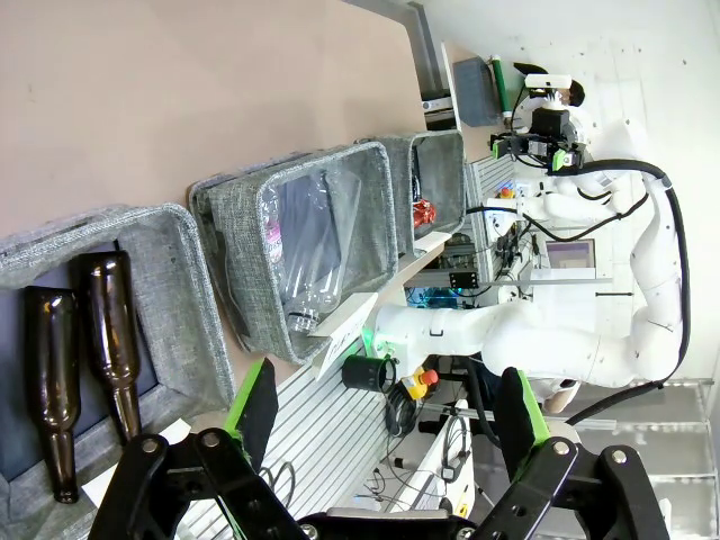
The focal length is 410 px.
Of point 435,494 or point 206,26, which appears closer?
point 206,26

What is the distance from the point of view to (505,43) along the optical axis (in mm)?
2986

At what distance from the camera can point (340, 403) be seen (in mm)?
904

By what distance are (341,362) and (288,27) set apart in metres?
0.693

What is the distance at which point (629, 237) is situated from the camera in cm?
293.4

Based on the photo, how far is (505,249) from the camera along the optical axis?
2.140m

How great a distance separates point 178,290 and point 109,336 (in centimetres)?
8.4

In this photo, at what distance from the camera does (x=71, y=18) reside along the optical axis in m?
0.283

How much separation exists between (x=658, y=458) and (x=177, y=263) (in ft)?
9.904

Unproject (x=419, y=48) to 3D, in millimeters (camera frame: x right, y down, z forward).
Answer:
(490, -1894, 3027)

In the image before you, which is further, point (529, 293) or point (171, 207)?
point (529, 293)

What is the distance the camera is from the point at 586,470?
0.087 metres

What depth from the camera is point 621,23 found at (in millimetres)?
2401

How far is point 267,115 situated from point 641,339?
2.540 feet

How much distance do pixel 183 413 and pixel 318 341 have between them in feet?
0.625

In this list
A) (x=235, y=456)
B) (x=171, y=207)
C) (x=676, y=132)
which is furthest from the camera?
(x=676, y=132)

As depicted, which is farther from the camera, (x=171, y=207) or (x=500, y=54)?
(x=500, y=54)

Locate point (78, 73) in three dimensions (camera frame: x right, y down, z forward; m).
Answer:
(-0.284, -0.204, 0.305)

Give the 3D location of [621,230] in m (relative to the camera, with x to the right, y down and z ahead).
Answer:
(2.209, -0.388, 2.953)

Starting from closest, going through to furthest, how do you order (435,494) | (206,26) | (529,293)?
(206,26) → (435,494) → (529,293)

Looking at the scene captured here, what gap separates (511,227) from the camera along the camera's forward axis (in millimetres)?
2149

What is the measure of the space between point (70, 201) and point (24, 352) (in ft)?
0.486

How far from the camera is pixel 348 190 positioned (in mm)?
635
